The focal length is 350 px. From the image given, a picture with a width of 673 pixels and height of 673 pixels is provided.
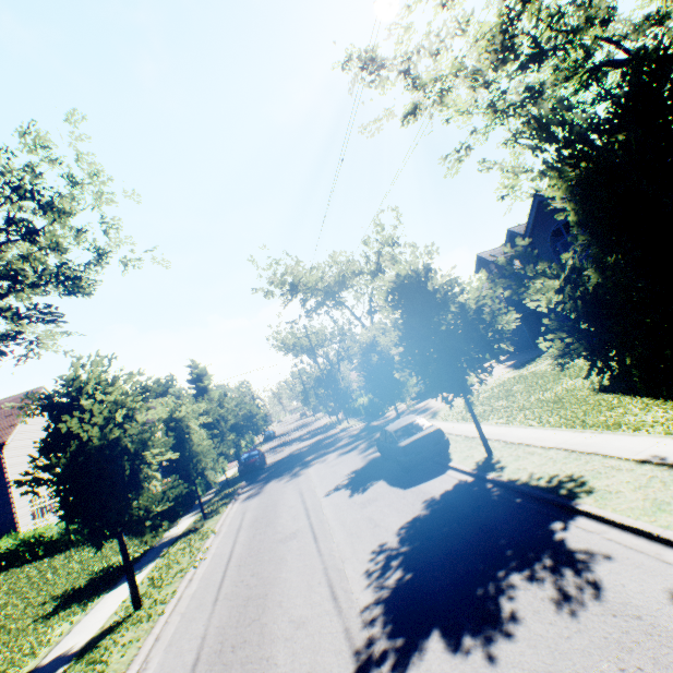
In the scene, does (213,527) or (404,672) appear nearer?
(404,672)

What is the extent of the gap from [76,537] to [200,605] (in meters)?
17.0

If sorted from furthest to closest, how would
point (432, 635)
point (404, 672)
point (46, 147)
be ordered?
point (46, 147) → point (432, 635) → point (404, 672)

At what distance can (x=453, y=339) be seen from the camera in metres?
10.8

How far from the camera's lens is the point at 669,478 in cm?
636

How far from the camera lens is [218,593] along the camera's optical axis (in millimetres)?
8776

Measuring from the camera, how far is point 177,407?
17935mm

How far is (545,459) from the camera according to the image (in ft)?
30.1

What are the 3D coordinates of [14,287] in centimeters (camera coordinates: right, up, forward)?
(-1042, 156, 1126)

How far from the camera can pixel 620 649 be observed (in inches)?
150

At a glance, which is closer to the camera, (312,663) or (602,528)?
(312,663)

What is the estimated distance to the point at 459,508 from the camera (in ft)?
27.8

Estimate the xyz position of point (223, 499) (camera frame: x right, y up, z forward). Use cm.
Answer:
(-674, -970, 2062)

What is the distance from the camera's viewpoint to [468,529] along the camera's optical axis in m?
7.39

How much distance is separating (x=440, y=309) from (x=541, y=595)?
8.06m

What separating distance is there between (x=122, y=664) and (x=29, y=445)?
27.1 m

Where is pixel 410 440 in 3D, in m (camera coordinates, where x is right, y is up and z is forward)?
(2.65, -3.73, 12.45)

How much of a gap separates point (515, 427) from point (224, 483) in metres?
22.5

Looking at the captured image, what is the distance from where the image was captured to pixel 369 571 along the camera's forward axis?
23.7 feet

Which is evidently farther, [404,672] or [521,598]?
[521,598]

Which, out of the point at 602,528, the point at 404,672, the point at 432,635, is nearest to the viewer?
the point at 404,672

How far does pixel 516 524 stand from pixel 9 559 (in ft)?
86.8

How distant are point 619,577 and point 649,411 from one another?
7262 mm
